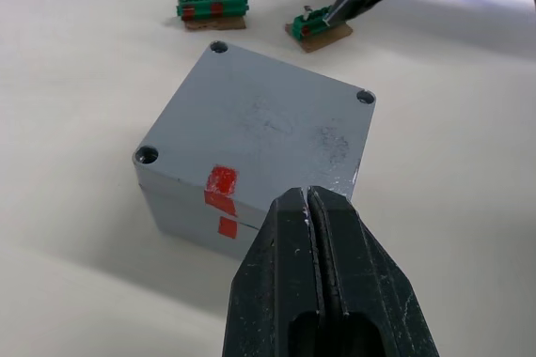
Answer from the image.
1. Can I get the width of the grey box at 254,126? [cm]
approx. 7.4 centimeters
